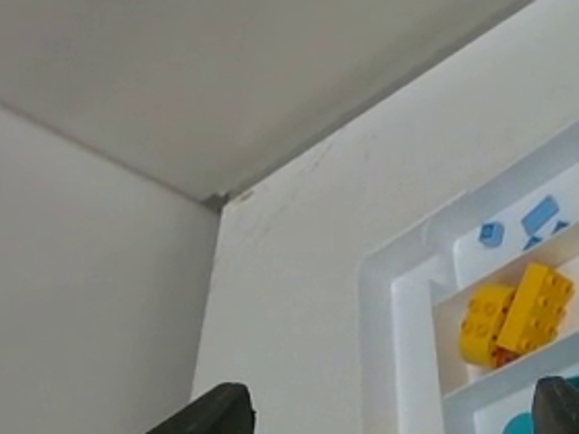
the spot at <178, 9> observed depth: 876 millimetres
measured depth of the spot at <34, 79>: 1011 millimetres
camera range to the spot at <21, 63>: 989 millimetres
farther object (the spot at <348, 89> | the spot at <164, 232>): the spot at <164, 232>
